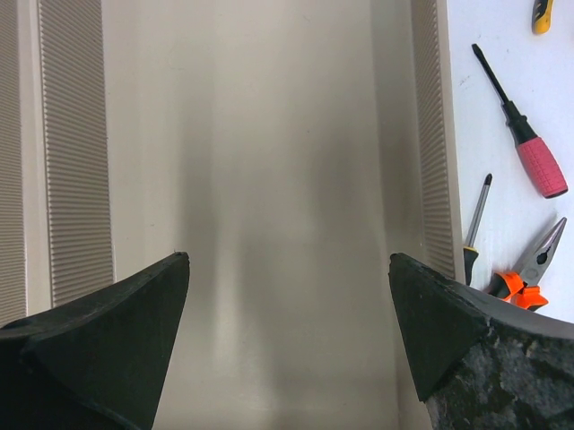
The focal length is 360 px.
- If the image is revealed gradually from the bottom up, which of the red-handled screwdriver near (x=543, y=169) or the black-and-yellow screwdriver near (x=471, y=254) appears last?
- the red-handled screwdriver
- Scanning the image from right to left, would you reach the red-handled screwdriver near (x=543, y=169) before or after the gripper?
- before
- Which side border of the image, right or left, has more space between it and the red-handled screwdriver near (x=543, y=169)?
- left
